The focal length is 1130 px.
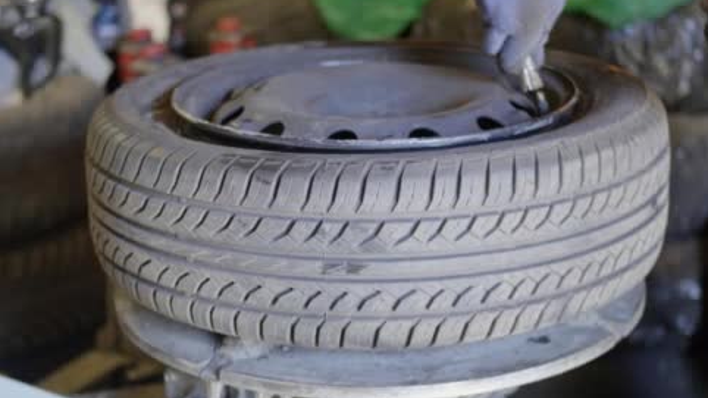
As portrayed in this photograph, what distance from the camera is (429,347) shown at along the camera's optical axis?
119cm

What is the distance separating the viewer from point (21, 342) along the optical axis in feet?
7.73

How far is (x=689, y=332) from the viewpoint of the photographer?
246 centimetres

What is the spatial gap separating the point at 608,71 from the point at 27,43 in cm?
134

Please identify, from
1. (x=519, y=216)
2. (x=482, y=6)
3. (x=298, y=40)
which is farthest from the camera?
(x=298, y=40)

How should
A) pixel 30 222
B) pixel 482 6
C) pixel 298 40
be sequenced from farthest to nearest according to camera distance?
pixel 298 40 > pixel 30 222 > pixel 482 6

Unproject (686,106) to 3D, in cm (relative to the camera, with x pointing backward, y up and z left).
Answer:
(-239, 19, -70)

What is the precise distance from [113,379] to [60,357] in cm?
36

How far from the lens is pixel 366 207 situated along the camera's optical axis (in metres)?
1.11

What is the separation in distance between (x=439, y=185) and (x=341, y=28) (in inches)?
75.5

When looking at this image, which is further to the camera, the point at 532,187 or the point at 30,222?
the point at 30,222

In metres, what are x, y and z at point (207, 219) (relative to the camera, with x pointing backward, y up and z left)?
(-1.15, -0.02, 0.15)

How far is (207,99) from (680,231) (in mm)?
1290

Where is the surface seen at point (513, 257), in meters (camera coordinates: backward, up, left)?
(-1.15, -0.06, -0.16)

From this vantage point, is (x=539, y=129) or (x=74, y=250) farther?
(x=74, y=250)

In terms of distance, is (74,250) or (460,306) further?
(74,250)

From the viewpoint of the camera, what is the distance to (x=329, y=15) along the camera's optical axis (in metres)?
3.00

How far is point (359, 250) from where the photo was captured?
43.9 inches

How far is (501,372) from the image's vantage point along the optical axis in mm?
1192

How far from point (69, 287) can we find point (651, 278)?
4.02 feet

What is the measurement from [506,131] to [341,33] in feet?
5.74

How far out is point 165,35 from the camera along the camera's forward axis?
3.47 metres

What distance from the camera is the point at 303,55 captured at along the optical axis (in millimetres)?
1684
